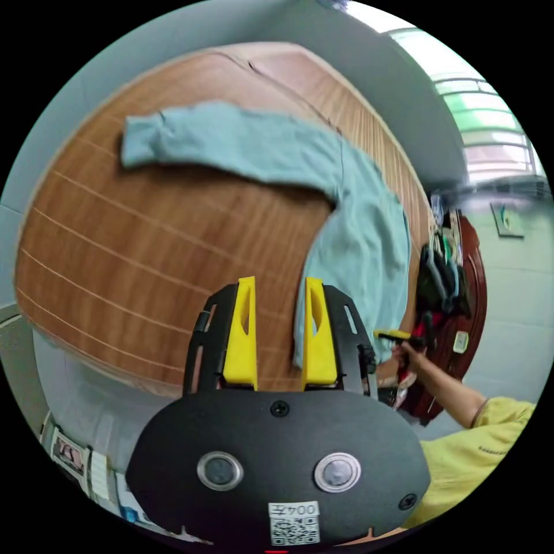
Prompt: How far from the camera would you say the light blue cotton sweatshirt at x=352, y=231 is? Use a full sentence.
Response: Measured from the camera, the light blue cotton sweatshirt at x=352, y=231 is 40.5 centimeters away.

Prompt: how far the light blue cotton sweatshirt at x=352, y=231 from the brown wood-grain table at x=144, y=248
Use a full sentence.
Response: In the real scene, the light blue cotton sweatshirt at x=352, y=231 and the brown wood-grain table at x=144, y=248 are separated by 46.5 centimeters, point to point.

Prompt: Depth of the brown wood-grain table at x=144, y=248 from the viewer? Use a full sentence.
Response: The brown wood-grain table at x=144, y=248 lies at roughly 19.5 centimeters from the camera.

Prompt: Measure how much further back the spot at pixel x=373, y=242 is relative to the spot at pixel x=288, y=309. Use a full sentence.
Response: The depth of the spot at pixel x=373, y=242 minus the depth of the spot at pixel x=288, y=309 comes out to 13.4 centimeters.

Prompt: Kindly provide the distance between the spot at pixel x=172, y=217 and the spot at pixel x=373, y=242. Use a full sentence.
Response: The actual distance between the spot at pixel x=172, y=217 and the spot at pixel x=373, y=242 is close to 52.9 centimeters.

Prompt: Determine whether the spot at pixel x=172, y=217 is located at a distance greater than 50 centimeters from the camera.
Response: No

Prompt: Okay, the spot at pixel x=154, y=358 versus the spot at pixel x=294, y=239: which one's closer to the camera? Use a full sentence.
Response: Of the spot at pixel x=294, y=239 and the spot at pixel x=154, y=358, the one nearer the lens is the spot at pixel x=154, y=358.

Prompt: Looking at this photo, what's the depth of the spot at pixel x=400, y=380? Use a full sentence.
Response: Measured from the camera, the spot at pixel x=400, y=380 is 85.2 centimeters away.

